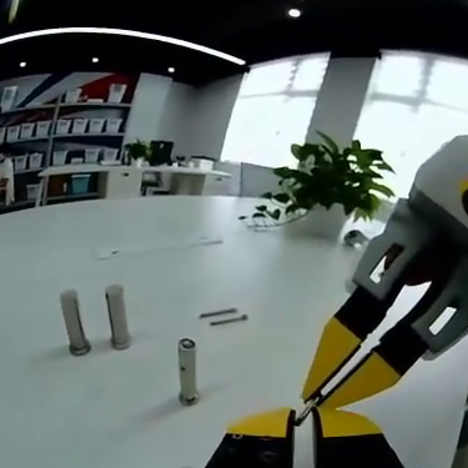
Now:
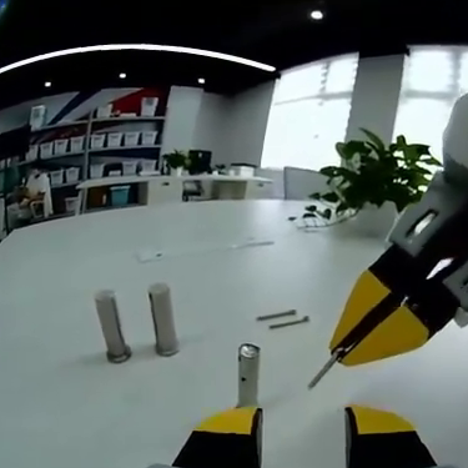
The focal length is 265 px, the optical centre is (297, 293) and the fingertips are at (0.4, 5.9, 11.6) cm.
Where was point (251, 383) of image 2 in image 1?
[189, 373]
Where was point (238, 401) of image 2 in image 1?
[181, 389]
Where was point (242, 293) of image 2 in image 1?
[190, 292]
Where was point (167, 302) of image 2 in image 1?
[121, 302]
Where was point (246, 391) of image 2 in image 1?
[186, 380]
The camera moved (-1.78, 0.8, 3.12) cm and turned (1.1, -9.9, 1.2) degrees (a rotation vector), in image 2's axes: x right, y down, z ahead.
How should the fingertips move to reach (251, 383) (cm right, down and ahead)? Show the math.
Same point in image 1: (189, 373)
Lens distortion: too large to triangulate
Estimated depth ~ 16.3 cm
Right of the camera ~ -3.0 cm
Down from the camera ~ 5.9 cm
From the fingertips = (right, down, depth) - fingertips = (-3.0, 5.9, 16.3) - (0.4, 5.9, 11.6) = (-3.4, 0.0, 4.7) cm
Would the fingertips close on that exact spot? no
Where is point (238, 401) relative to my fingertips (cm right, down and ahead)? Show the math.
Same point in image 1: (181, 389)
Lens distortion: too large to triangulate
Estimated depth ~ 17.5 cm
Right of the camera ~ -4.2 cm
Down from the camera ~ 7.7 cm
From the fingertips = (right, down, depth) - fingertips = (-4.2, 7.7, 17.5) - (0.4, 5.9, 11.6) = (-4.6, 1.8, 5.9) cm
Would the fingertips close on that exact spot? no
